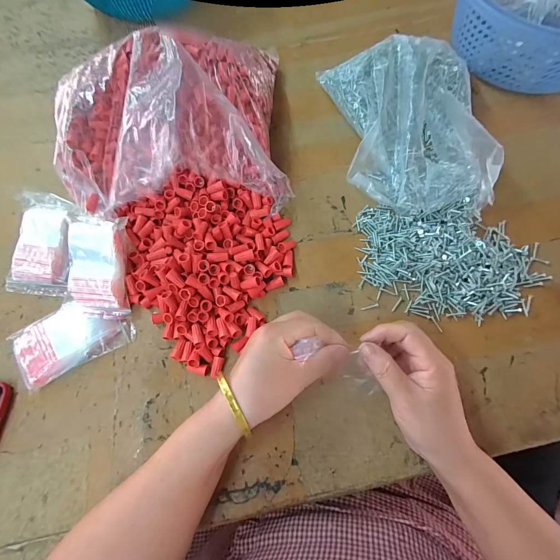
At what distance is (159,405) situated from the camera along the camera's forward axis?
331 millimetres

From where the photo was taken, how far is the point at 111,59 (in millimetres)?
379

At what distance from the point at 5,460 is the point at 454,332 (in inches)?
19.04

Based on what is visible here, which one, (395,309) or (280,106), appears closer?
(395,309)

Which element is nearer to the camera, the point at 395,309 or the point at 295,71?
the point at 395,309

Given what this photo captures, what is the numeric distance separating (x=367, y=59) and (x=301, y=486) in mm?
505

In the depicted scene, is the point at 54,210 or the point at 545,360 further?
the point at 54,210

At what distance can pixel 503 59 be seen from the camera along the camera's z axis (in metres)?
0.438

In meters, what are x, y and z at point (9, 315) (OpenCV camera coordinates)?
(-0.315, 0.041, 0.369)

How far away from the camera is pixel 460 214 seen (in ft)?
1.277

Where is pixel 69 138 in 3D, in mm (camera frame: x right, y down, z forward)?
(-239, -161, 361)

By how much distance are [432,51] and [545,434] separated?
0.454m

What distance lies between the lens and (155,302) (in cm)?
35.8

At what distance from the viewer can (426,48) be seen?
0.410m

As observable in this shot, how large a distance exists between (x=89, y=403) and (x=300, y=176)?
365mm

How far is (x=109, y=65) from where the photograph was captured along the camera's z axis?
37.4 centimetres

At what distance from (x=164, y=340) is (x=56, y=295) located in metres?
0.153

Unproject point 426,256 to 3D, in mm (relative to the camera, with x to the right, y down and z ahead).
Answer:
(167, -27, 369)

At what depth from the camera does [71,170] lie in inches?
13.68

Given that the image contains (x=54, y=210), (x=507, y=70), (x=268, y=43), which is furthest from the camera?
(x=268, y=43)

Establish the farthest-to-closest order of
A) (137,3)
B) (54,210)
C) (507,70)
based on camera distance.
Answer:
(137,3), (507,70), (54,210)

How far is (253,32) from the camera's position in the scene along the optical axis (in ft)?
1.714

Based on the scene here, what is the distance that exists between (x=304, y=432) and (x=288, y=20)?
2.079 feet
